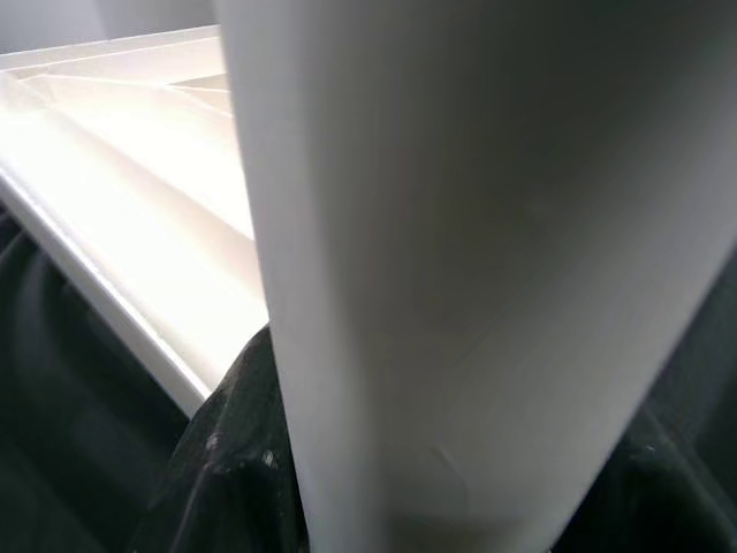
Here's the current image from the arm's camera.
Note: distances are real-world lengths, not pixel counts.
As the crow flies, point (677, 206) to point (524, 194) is 0.021 m.
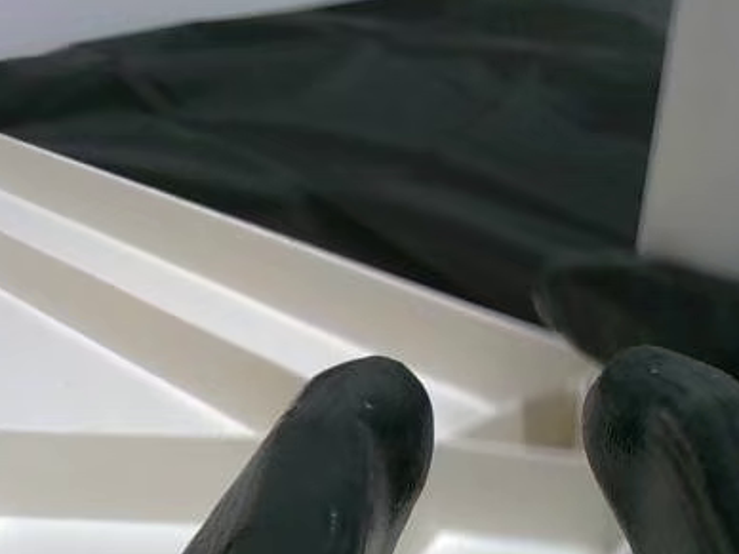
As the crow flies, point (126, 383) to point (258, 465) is 0.177 m.
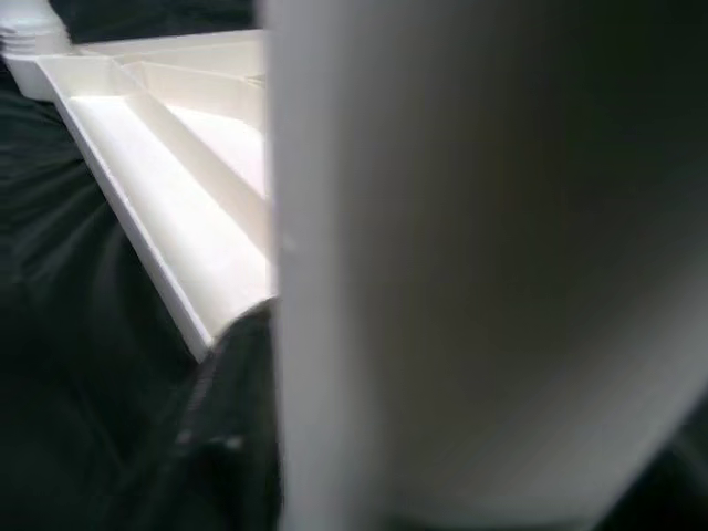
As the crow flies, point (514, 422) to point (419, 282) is 0.030 m.
